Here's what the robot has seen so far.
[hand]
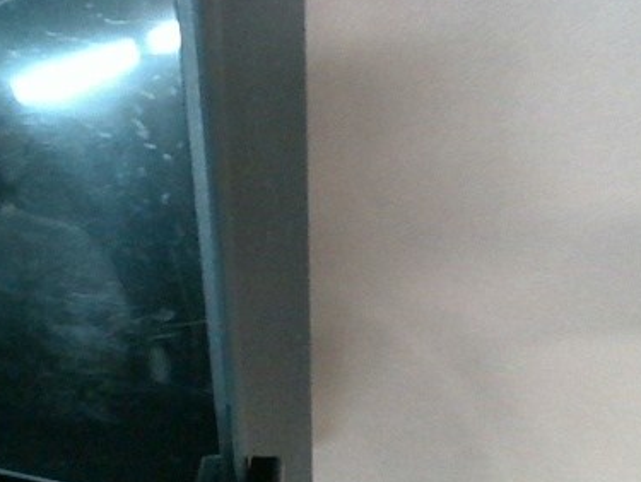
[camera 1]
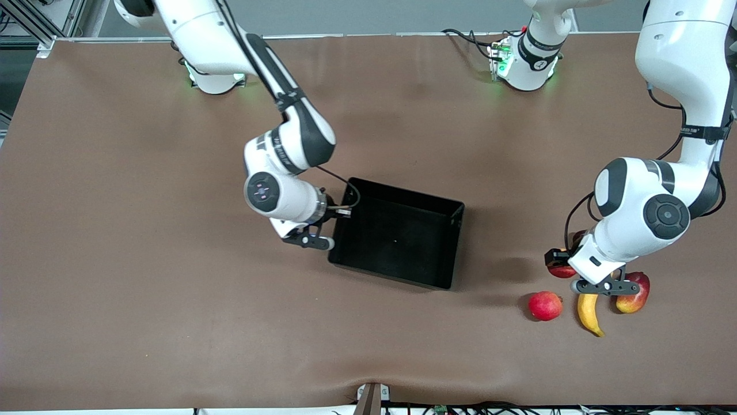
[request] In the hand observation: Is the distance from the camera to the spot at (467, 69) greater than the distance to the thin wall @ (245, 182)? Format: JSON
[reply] {"value": true}
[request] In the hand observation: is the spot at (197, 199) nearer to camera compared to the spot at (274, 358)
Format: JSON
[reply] {"value": true}
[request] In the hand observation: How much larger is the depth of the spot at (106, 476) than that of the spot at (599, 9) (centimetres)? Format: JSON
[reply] {"value_cm": 6.4}
